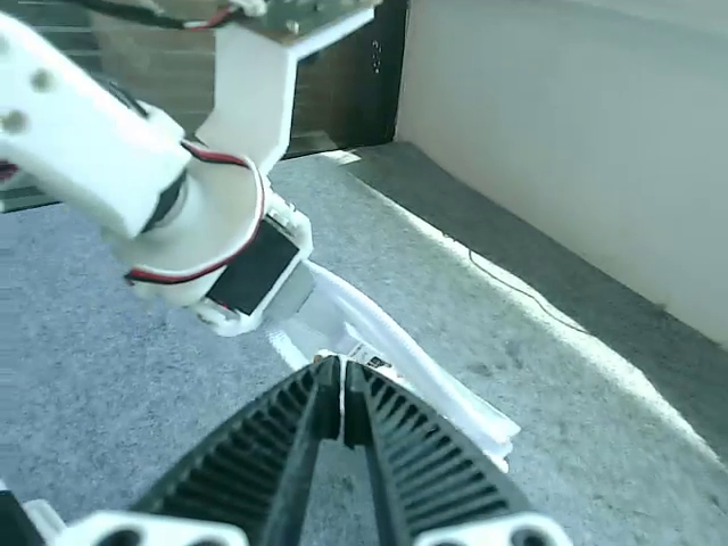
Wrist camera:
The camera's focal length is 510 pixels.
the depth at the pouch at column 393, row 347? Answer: Its depth is about 20.7 cm.
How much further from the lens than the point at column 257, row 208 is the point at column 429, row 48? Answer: 50.3 cm behind.
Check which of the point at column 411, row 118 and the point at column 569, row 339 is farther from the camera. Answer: The point at column 411, row 118 sits farther back.
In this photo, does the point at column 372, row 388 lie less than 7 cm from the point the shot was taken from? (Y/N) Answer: N
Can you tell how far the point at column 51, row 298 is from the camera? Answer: Maybe 43.5 cm.
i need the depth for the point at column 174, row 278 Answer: 14.7 cm or so.
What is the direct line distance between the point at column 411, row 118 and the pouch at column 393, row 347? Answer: About 58.0 cm apart.
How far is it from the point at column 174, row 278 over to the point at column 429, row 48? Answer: Best guess: 59.6 cm.
